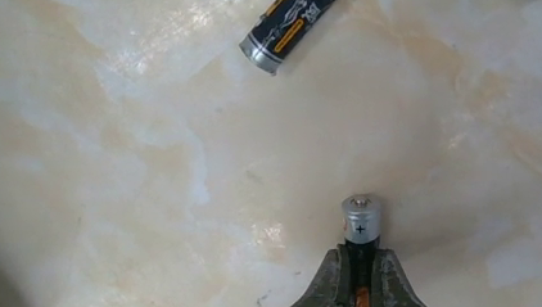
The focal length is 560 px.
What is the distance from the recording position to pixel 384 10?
12.7 cm

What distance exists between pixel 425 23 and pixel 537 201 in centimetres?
5.6

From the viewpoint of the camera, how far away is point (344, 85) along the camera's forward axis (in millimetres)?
134

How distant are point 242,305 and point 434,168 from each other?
6.9 cm

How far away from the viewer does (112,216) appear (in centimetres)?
15.8

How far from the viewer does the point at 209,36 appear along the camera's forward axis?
0.446 feet

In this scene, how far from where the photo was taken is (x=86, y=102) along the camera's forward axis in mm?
147

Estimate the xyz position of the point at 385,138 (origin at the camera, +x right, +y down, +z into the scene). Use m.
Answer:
(0.029, -0.004, 0.137)

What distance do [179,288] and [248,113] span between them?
2.24 inches

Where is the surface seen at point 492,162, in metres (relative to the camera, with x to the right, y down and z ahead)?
(0.056, 0.002, 0.135)

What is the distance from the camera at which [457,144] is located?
0.135m

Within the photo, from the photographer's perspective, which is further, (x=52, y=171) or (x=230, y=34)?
(x=52, y=171)

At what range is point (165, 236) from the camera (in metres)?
0.158

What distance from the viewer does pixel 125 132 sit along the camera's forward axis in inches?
5.85

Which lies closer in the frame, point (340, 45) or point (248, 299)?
point (340, 45)

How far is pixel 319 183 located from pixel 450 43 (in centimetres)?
4.8

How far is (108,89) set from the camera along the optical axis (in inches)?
5.71

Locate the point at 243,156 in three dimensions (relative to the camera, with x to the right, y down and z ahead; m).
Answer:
(-0.006, 0.001, 0.145)

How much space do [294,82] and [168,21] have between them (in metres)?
0.032

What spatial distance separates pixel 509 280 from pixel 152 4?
0.382 ft

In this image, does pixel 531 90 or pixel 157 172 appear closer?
pixel 531 90
